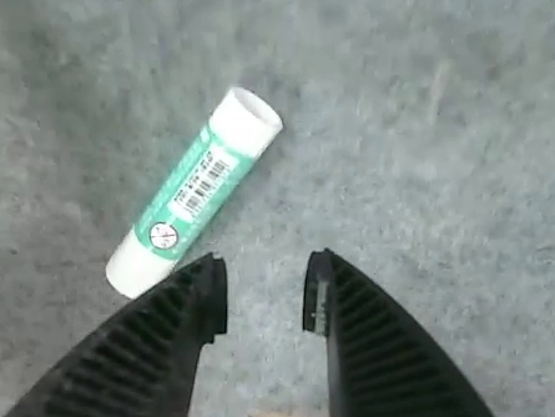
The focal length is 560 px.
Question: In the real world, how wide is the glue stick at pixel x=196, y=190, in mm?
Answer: 19mm or so.

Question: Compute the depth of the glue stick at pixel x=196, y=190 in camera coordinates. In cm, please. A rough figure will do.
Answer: Estimated at 18cm.

